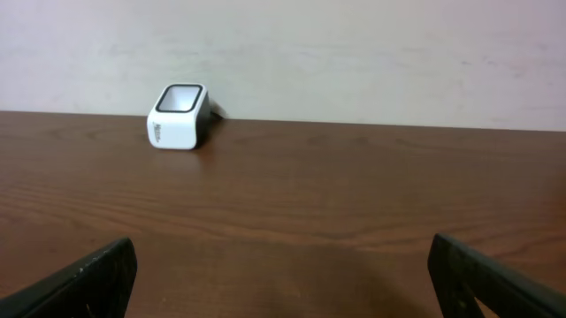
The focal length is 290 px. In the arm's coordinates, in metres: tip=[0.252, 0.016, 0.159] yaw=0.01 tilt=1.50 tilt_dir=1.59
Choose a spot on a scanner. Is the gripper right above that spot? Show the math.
Scanner: pixel (179, 117)
Spot straight below the gripper: below the image
Offset right in the image ≈ -0.173 m
Offset up in the image ≈ 0.381 m
Image right, in the arm's axes = (cos(yaw), sin(yaw)) = (cos(0.01), sin(0.01)) = (1.000, 0.010)
Image up, in the arm's axes = (-sin(yaw), cos(yaw)) = (-0.010, 1.000)
Move = offset right × image right + offset up × image up = -0.173 × (1.000, 0.010) + 0.381 × (-0.010, 1.000) = (-0.177, 0.379) m
New position = tip + move = (0.252, 0.016) + (-0.177, 0.379) = (0.075, 0.395) m
Length of the move = √((-0.177)² + 0.379²) = 0.418 m
Lined up (within 0.02 m)? 0.418 ≥ 0.02, so no
